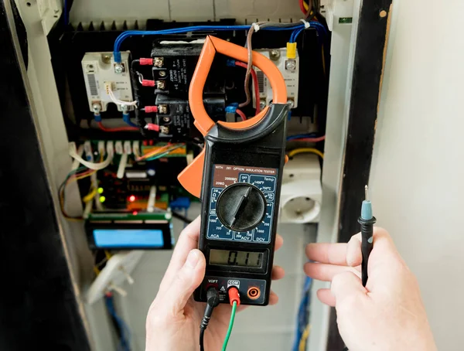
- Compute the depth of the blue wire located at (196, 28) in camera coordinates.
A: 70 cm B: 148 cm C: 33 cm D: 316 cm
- A
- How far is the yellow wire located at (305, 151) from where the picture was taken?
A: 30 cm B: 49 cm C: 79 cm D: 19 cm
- C
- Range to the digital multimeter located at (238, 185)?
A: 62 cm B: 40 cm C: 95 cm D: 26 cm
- A
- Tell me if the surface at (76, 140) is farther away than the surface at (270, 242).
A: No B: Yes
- B
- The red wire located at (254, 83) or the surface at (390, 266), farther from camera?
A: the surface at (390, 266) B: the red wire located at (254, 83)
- B
